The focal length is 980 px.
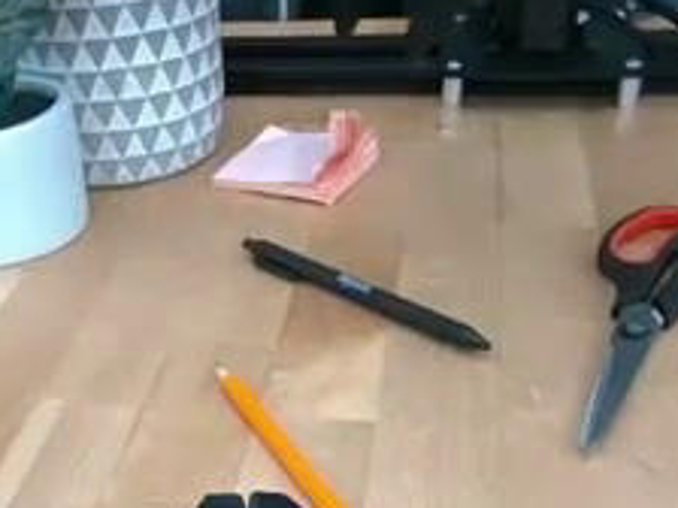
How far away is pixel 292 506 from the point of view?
0.326ft

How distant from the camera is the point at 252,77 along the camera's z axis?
0.730 meters

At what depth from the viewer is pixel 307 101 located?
28.06 inches

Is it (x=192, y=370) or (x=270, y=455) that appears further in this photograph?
(x=192, y=370)

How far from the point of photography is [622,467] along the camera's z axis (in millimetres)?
375

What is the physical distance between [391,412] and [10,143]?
23.6 centimetres

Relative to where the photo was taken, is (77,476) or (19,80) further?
(19,80)

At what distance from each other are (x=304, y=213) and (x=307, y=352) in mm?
139

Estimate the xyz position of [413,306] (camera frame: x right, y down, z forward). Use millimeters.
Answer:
(31, 24, 455)

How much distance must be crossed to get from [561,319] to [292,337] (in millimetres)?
119

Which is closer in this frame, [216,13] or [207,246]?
[207,246]

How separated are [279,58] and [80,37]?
0.751 feet

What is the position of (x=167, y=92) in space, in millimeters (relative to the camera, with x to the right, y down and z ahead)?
(-100, -94, 578)

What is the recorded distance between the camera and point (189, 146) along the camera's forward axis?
1.981 ft

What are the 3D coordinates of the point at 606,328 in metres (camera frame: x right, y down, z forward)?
(0.113, 0.034, 0.456)

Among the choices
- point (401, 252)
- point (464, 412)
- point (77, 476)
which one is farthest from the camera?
point (401, 252)

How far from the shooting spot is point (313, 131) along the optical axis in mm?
663

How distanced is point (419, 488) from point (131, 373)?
5.42 inches

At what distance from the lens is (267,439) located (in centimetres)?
38.0

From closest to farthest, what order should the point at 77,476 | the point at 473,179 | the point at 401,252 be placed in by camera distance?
the point at 77,476 < the point at 401,252 < the point at 473,179

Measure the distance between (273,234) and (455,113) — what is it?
196 mm

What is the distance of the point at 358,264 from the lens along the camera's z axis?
1.666 ft

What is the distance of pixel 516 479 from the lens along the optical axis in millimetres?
368
